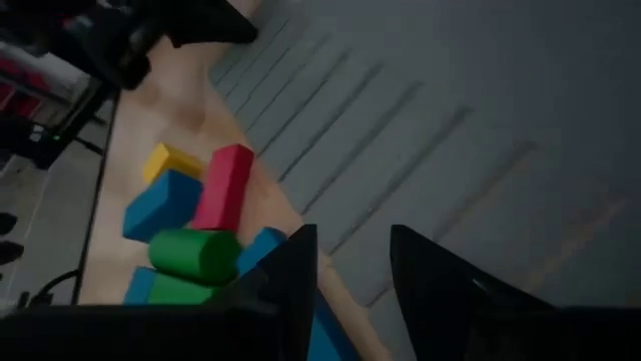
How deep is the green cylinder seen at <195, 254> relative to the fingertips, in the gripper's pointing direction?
The fingertips would draw even with the green cylinder seen at <195, 254> after a forward move of 7.0 centimeters.
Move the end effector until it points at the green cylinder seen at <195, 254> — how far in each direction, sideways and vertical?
The end effector points straight at the green cylinder seen at <195, 254> after shifting 8.7 centimeters to the left and 5.3 centimeters down.
